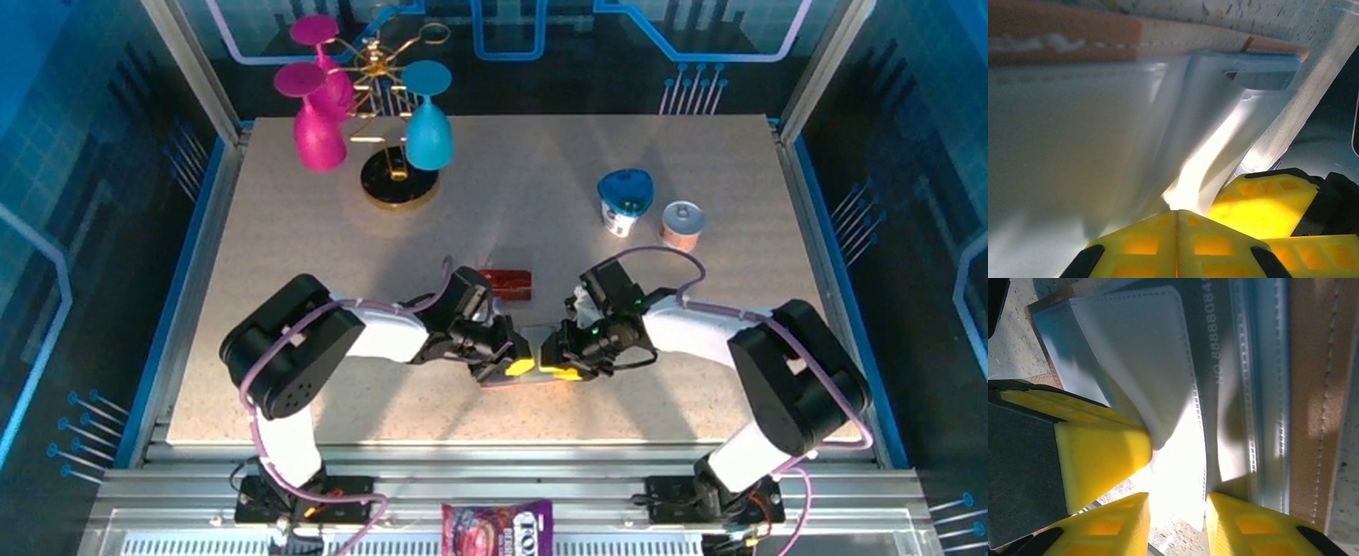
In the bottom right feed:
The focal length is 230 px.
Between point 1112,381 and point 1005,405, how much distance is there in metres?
0.046

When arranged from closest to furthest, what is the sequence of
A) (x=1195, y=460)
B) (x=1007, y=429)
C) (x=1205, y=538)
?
(x=1007, y=429)
(x=1195, y=460)
(x=1205, y=538)

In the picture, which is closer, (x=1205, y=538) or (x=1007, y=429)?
(x=1007, y=429)

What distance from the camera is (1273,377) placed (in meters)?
0.064

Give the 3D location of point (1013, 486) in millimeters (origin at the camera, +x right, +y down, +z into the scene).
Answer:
(-57, 24, 79)

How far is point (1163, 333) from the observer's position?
0.078 m

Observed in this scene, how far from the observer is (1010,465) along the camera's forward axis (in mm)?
78

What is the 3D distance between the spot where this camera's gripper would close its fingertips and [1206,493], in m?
0.018

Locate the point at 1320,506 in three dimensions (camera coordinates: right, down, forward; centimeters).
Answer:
(4.8, 2.8, 7.3)

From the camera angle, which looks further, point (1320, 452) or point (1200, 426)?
point (1200, 426)

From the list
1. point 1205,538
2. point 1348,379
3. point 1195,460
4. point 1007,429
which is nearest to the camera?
point 1348,379

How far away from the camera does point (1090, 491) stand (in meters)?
0.084

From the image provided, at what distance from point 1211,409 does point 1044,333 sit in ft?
0.391

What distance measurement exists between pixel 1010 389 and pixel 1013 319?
0.353 feet

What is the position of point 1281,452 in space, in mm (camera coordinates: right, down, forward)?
(35, 11, 73)

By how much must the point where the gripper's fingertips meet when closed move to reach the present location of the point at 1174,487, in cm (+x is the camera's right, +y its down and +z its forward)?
(-0.2, 0.2, 3.0)

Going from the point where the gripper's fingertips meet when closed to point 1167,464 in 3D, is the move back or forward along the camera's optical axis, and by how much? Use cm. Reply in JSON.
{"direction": "forward", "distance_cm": 2.1}

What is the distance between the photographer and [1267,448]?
0.248 feet

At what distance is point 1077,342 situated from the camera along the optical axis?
118 millimetres

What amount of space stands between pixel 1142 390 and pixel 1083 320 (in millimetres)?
43

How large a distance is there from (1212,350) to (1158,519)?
13.1 centimetres

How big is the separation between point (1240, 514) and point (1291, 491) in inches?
0.86

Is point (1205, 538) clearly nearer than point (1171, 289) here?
No

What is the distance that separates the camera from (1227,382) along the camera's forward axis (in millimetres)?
72

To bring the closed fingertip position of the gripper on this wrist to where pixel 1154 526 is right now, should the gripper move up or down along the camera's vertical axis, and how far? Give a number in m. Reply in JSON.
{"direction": "down", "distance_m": 0.046}

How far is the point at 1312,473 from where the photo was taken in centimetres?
7.0

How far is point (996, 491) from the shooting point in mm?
79
